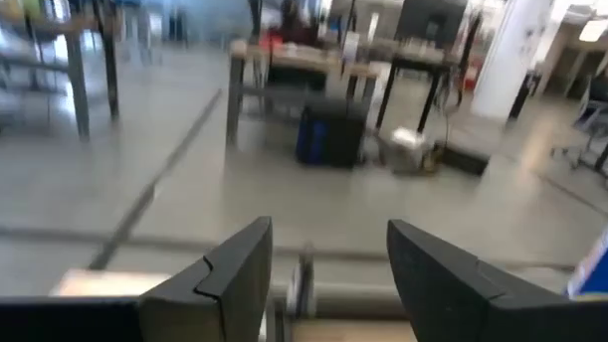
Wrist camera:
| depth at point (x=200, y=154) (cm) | 216.4 |
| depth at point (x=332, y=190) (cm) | 200.2 |
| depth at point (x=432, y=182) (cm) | 230.8 |
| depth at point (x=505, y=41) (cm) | 378.4 |
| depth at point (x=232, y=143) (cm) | 238.9 |
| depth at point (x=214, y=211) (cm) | 163.8 |
